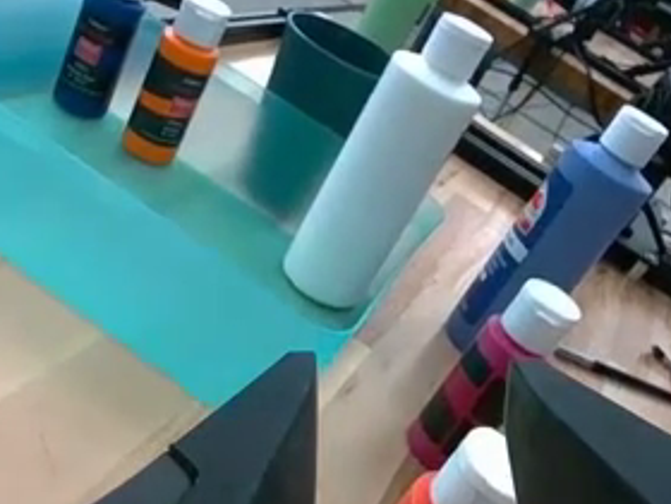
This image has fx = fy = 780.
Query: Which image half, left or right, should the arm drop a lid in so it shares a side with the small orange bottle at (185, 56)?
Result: left
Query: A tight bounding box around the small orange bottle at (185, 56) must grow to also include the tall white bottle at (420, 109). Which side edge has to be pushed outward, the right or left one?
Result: right
